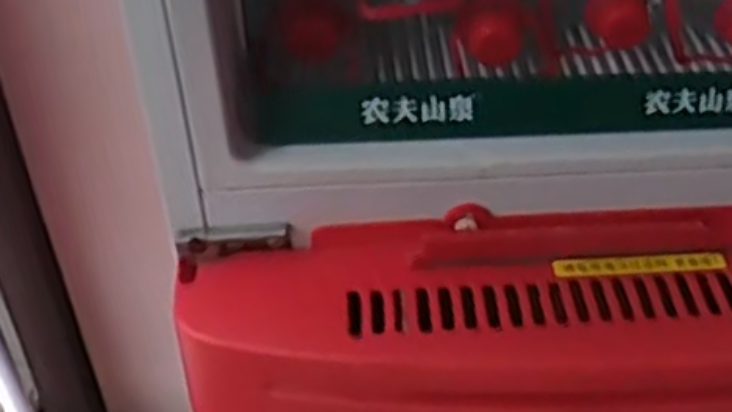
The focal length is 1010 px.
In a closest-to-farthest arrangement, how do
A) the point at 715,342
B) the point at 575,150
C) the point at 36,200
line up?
1. the point at 715,342
2. the point at 575,150
3. the point at 36,200

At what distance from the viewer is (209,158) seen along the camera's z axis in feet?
1.935

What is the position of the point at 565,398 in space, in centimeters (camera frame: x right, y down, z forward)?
(12.0, 11.5, 59.7)

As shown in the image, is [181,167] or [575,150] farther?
[575,150]

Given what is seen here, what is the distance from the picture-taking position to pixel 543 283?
0.614 meters

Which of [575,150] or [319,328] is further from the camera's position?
[575,150]

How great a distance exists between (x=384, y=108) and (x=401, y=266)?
9.7cm

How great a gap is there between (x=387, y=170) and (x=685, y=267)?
7.82 inches

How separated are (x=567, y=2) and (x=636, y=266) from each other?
6.92 inches

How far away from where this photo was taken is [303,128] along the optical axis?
0.643m

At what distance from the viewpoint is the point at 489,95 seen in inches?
25.60

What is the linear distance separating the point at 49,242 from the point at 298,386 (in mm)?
280

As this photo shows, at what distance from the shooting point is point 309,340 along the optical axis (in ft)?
1.945

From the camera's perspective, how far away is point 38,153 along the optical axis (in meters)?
0.732

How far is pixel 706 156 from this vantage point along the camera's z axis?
68.2cm

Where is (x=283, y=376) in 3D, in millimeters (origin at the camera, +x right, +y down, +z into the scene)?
(-47, 99, 597)

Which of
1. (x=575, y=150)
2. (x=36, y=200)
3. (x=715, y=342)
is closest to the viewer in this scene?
(x=715, y=342)

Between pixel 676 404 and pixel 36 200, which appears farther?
pixel 36 200

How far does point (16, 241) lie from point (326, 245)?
241 mm

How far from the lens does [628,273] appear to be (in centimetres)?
62.3

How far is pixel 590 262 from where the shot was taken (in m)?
0.627

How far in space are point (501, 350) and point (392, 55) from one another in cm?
21.1

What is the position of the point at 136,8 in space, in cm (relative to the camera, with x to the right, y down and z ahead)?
(-11.5, -10.0, 52.4)
